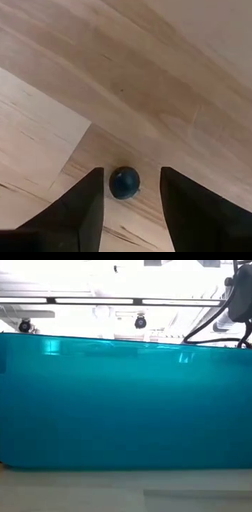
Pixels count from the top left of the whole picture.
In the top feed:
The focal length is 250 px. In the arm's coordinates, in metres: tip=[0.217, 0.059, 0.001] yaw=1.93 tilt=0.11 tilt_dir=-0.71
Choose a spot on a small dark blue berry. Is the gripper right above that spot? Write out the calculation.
Small dark blue berry: at (125, 182)
Where the gripper would land: (135, 160)
Offset right in the image ~ -0.004 m
Offset up in the image ~ -0.008 m
Image right, in the arm's axes = (cos(yaw), sin(yaw)) = (cos(1.93), sin(1.93)) = (-0.352, 0.936)
Image up, in the arm's axes = (-sin(yaw), cos(yaw)) = (-0.936, -0.352)
Move = offset right * image right + offset up * image up = -0.004 * (-0.352, 0.936) + (-0.008) * (-0.936, -0.352) = (0.009, -0.001) m
Goal = tip + move = (0.217, 0.059) + (0.009, -0.001) = (0.226, 0.058) m
Distance to move = sqrt(0.009**2 + (-0.001)**2) = 0.009 m
Lined up (within 0.02 m)? 0.009 < 0.02, so yes
